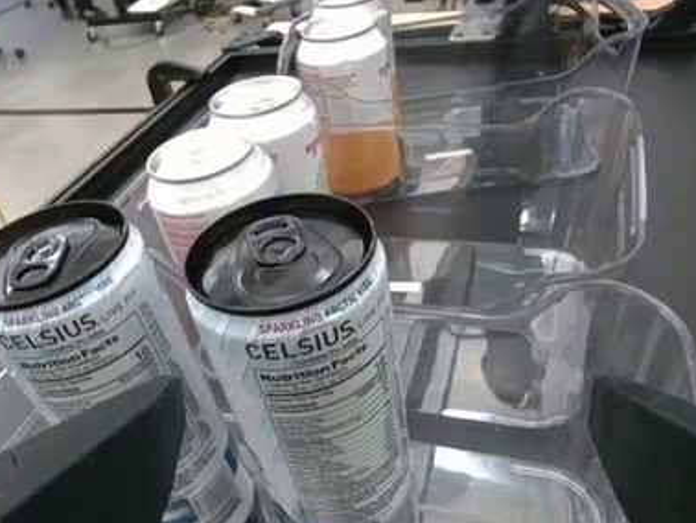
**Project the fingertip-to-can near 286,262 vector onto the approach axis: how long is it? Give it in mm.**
around 57 mm

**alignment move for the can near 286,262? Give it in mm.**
left: 24 mm, up: 11 mm

